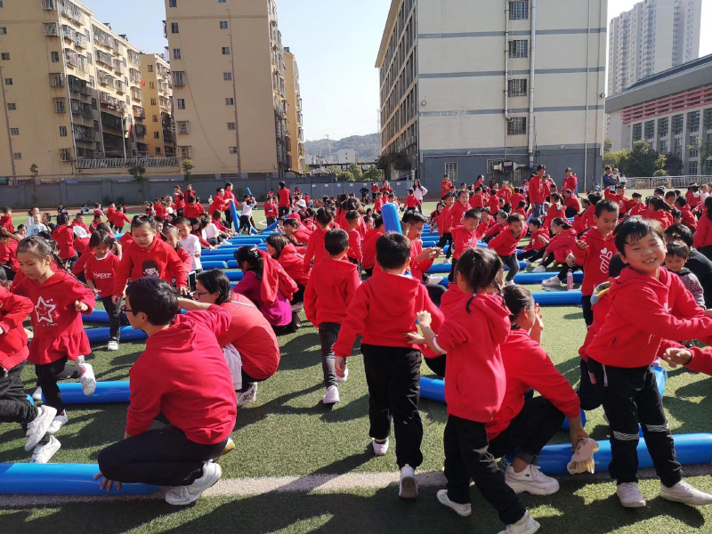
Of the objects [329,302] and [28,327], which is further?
[28,327]

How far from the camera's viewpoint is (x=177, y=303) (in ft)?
9.64

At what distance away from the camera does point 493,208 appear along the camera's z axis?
15898mm

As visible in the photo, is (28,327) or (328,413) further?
(28,327)

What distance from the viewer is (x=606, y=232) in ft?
15.9

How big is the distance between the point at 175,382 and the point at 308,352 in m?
3.12

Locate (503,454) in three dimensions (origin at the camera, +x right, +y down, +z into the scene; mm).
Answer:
(895, 1139, 3016)

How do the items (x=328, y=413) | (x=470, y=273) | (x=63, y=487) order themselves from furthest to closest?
(x=328, y=413), (x=63, y=487), (x=470, y=273)

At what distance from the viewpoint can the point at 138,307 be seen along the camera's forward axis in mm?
2848

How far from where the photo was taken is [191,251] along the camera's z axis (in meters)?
8.66

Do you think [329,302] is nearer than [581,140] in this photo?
Yes

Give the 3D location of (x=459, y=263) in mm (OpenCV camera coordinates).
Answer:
(563, -17, 2691)

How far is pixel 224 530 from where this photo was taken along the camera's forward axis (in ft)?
9.30

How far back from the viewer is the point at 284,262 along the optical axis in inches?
268

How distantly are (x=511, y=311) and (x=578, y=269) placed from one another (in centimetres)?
709

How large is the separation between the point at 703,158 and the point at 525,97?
30179 millimetres

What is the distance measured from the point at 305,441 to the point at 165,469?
1155mm

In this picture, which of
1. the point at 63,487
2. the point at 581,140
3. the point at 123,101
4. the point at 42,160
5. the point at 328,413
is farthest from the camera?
the point at 123,101

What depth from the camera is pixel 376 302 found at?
126 inches

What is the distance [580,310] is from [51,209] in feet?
134

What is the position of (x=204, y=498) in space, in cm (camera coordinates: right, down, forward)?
(-96, 146, 313)

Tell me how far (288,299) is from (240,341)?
78.7 inches

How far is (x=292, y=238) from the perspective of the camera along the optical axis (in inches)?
348
